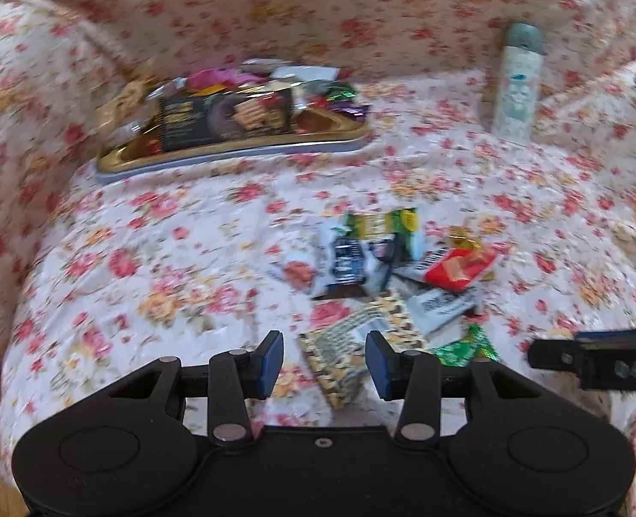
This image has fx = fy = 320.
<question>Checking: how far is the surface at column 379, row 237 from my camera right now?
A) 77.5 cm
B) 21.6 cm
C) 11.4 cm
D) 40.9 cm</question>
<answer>B)</answer>
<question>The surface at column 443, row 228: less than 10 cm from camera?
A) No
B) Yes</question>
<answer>A)</answer>
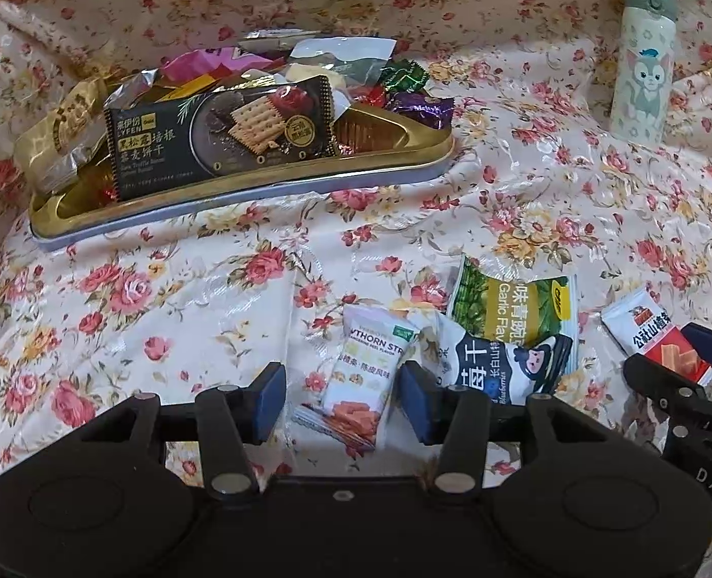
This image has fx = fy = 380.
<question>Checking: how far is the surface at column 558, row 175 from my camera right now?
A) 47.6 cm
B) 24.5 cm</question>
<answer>B)</answer>
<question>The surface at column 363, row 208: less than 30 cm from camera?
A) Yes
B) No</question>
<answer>A)</answer>
